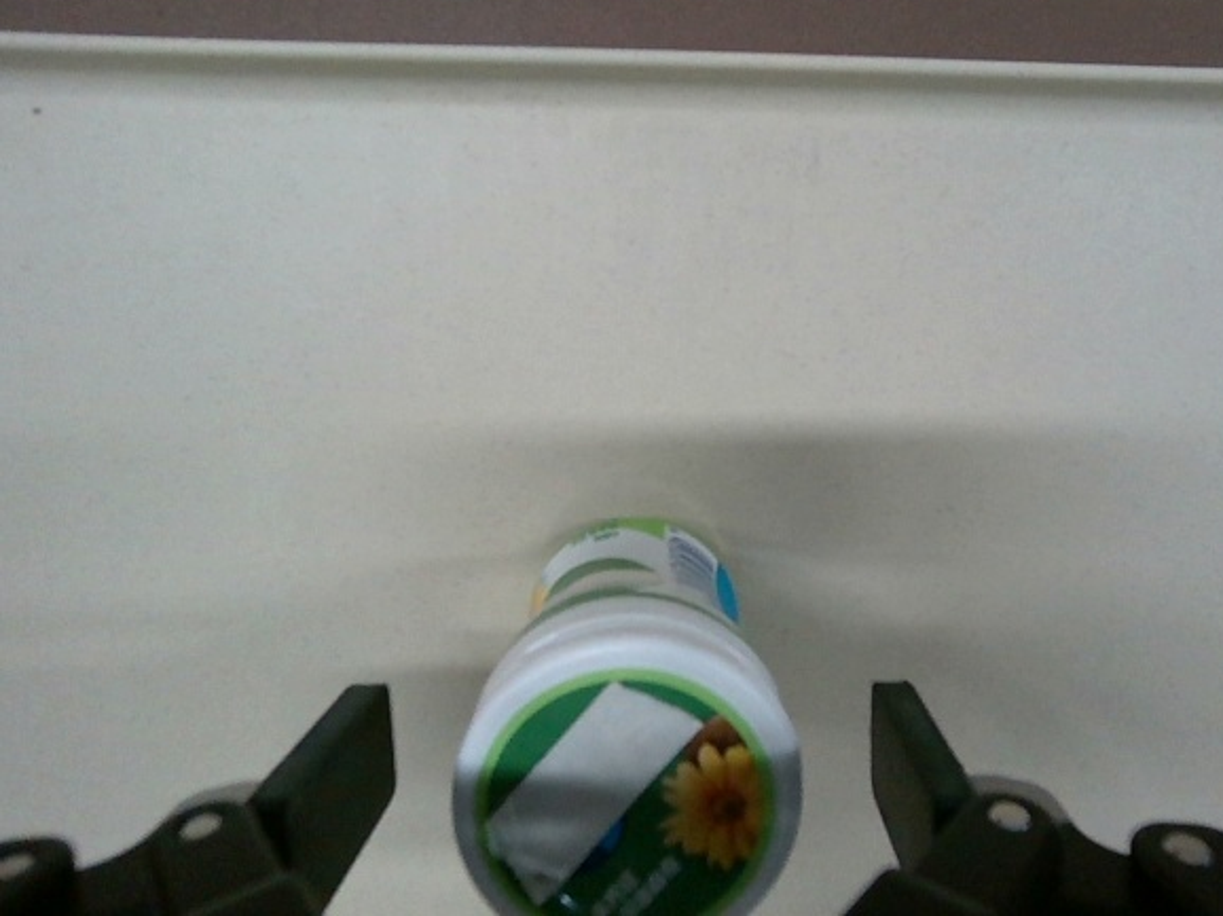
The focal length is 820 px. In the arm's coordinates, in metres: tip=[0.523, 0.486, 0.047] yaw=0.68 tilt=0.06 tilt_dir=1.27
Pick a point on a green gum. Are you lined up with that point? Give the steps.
Green gum: pixel (629, 771)
Where the gripper would land: (635, 689)
Gap right in the image: about 0.000 m
Gap up in the image: about 0.000 m
Image right, in the arm's axes = (cos(yaw), sin(yaw)) = (cos(0.68), sin(0.68)) = (0.778, 0.629)
Image up, in the arm's axes = (-sin(yaw), cos(yaw)) = (-0.629, 0.778)
Move = gap right * image right + gap up * image up = 0.000 * (0.778, 0.629) + 0.000 * (-0.629, 0.778) = (0.000, 0.000) m
Goal = tip + move = (0.523, 0.486) + (0.000, 0.000) = (0.523, 0.486) m
Distance to move = sqrt(0.000^2 + 0.000^2) = 0.000 m
Lined up (within 0.02 m)? 0.000 < 0.02, so yes
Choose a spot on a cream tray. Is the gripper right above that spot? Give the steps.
Cream tray: pixel (678, 282)
Where the gripper would land: (635, 689)
Gap right in the image: about 0.011 m
Gap up in the image: about 0.080 m
Image right, in the arm's axes = (cos(yaw), sin(yaw)) = (cos(0.68), sin(0.68)) = (0.778, 0.629)
Image up, in the arm's axes = (-sin(yaw), cos(yaw)) = (-0.629, 0.778)
Move = gap right * image right + gap up * image up = 0.011 * (0.778, 0.629) + 0.080 * (-0.629, 0.778) = (-0.042, 0.069) m
Goal = tip + move = (0.523, 0.486) + (-0.042, 0.069) = (0.481, 0.555) m
Distance to move = sqrt((-0.042)^2 + 0.069^2) = 0.081 m
Lined up (within 0.02 m)? 0.081 >= 0.02, so no
